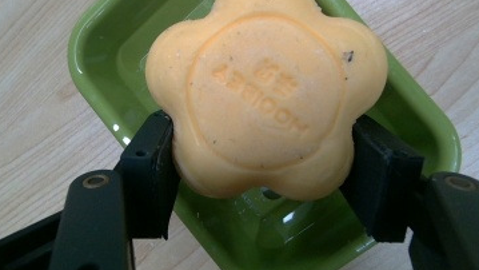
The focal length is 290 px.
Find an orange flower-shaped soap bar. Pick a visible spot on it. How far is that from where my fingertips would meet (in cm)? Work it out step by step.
Where the fingertips would meet: pixel (253, 141), depth ≈ 11.2 cm
Orange flower-shaped soap bar: pixel (267, 71), depth ≈ 6.7 cm
Forward = object depth - fingertip depth = 6.7 - 11.2 = -4.5 cm
Right of the fingertips ≈ -0.1 cm
Down from the fingertips ≈ -1.9 cm
Distance = √(forward² + right² + down²) = √((-4.5)² + (-0.1)² + (-1.9)²) = 4.9 cm
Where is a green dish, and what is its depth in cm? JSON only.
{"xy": [280, 241], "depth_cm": 12.7}
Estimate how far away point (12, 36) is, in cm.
15.2
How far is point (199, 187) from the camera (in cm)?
7.8
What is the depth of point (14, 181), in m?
0.158
